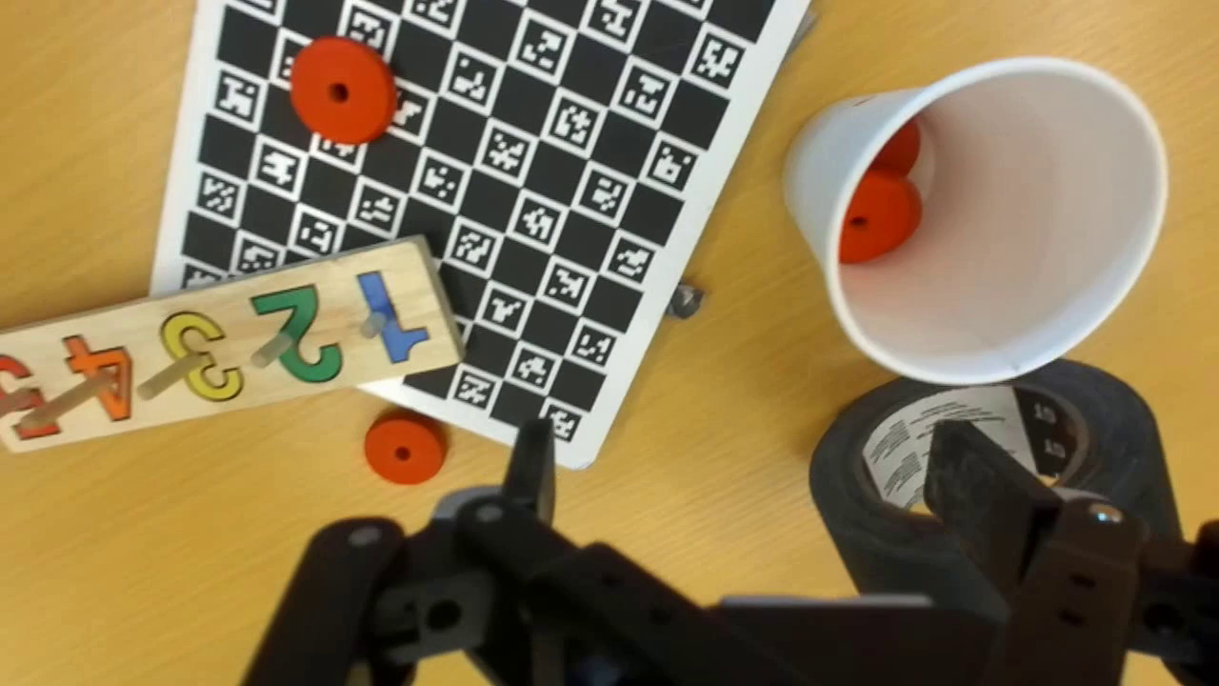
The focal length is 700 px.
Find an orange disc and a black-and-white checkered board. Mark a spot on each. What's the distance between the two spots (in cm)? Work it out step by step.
Orange disc: at (345, 93), depth ≈ 25.4 cm
Black-and-white checkered board: at (552, 158), depth ≈ 26.4 cm
Offset across the image ≈ 7.7 cm
Depth offset = 26.4 - 25.4 = 1.0 cm
Distance = √(offset across the image² + depth offset²) = √(7.7² + 1.0²) = 7.8 cm
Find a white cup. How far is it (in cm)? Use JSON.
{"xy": [1039, 174], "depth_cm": 22.3}
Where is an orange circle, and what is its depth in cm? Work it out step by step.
Position in the image: (404, 439)
Edges: (364, 443), (445, 455)
Size in the image = √((445 - 364)² + (455 - 443)²) = 82 px
Actual size ≈ 3.7 cm
Depth = focal length × actual size / size in the image = 700 × 3.7 / 82 = 31.6 cm
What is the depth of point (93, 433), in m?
0.306
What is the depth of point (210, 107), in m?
0.262
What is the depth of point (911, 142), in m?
0.272
